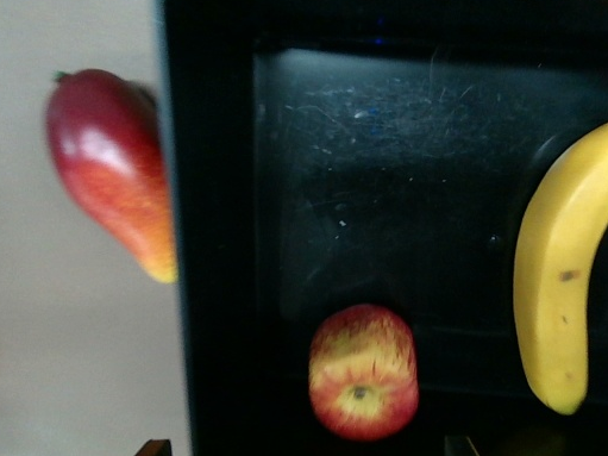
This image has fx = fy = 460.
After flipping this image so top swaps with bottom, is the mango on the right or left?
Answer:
left
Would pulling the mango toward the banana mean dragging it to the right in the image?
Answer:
yes
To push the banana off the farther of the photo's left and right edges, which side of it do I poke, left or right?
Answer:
right
